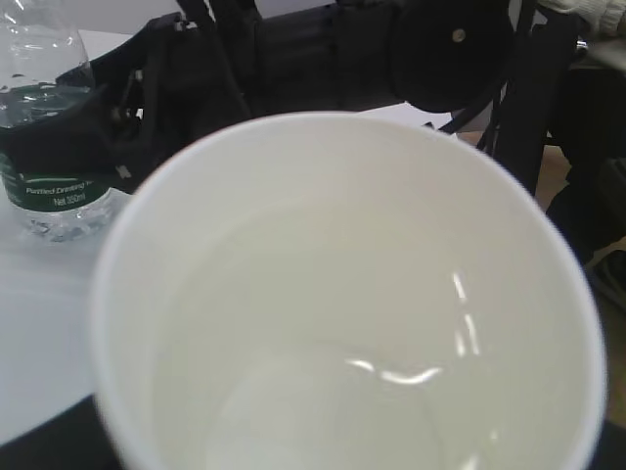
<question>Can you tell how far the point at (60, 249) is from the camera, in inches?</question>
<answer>12.5 in</answer>
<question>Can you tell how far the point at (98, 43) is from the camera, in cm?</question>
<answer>59.5 cm</answer>
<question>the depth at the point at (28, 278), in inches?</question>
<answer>11.6 in</answer>
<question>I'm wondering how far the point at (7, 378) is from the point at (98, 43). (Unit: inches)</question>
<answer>18.6 in</answer>
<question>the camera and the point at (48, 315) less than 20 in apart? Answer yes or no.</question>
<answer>Yes</answer>
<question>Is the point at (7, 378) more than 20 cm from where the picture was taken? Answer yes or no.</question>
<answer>Yes</answer>
